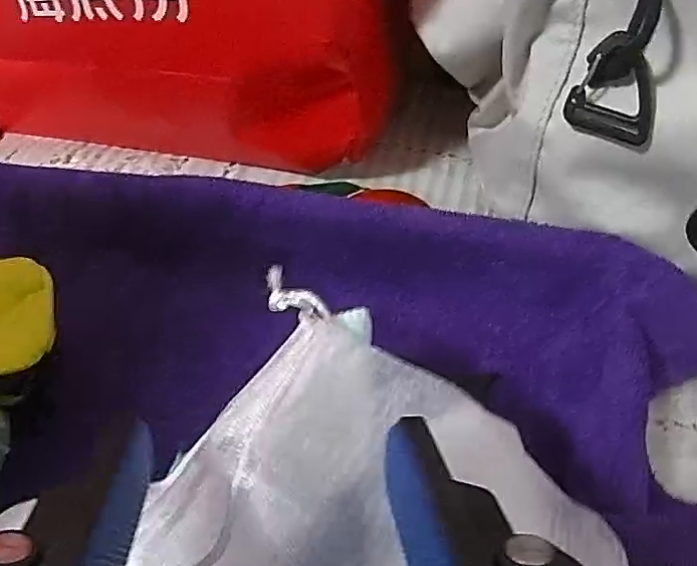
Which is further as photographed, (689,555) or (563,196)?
(563,196)

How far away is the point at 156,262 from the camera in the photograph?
234 mm

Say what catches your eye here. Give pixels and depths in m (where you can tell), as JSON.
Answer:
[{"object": "purple towel", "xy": [456, 293], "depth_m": 0.213}, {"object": "white mesh drawstring bag", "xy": [295, 475]}]

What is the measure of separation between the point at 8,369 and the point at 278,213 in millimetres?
108

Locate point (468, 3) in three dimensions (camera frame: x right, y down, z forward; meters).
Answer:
(0.050, -0.110, 0.225)

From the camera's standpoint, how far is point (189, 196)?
0.22 metres

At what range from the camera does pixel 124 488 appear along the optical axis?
0.293 feet

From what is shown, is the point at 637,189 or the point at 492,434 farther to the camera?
the point at 637,189

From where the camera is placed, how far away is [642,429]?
0.16 m

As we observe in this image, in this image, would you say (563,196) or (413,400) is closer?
(413,400)

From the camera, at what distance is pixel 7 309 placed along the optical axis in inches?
7.48

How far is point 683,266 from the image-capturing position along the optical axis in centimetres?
22.4

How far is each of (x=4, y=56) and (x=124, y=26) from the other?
0.09 meters

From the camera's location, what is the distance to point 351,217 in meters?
0.21

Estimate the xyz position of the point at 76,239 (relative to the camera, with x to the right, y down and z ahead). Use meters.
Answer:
(-0.110, -0.018, 0.235)

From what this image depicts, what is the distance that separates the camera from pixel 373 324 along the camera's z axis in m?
0.22

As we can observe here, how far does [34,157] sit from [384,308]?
0.688ft

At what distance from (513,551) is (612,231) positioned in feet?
0.58
